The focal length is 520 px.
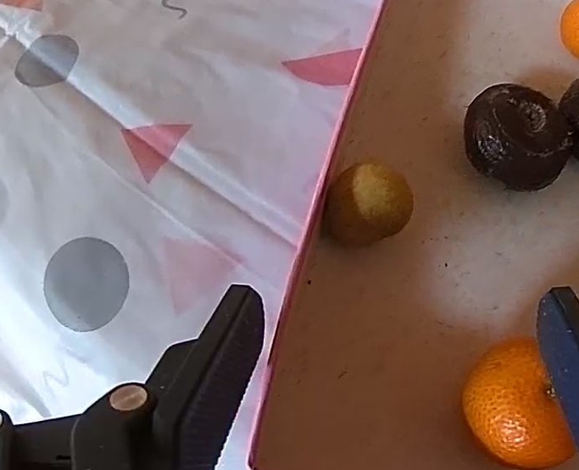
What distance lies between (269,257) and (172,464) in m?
0.103

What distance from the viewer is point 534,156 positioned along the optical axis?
16.4 cm

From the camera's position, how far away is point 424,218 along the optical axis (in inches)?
6.91

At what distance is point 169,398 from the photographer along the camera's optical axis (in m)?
0.081

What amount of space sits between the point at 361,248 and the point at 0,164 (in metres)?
0.137

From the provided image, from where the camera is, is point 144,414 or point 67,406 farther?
point 67,406

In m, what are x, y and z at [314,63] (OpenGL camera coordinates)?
(0.009, 0.071, -0.209)

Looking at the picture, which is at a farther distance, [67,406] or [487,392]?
[67,406]

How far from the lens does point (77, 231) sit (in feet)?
0.546

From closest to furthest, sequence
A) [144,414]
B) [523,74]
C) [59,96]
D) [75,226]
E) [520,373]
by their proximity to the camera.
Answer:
[144,414], [520,373], [75,226], [59,96], [523,74]

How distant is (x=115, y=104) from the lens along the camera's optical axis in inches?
7.46

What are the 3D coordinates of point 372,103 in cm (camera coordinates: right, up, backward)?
(3.2, 5.1, -19.6)

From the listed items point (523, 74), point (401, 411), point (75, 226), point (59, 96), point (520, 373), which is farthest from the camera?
point (523, 74)

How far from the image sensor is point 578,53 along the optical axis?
21.5cm

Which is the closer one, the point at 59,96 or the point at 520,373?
the point at 520,373

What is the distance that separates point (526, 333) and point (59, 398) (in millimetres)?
156

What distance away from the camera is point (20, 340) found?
6.36 inches

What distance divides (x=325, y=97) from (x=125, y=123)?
0.257 feet

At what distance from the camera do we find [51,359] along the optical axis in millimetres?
157

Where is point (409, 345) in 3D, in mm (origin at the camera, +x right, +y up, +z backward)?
(36, -34, -155)

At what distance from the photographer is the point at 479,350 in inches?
6.11

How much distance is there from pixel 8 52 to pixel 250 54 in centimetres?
11.1

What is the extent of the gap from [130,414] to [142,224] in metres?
0.100
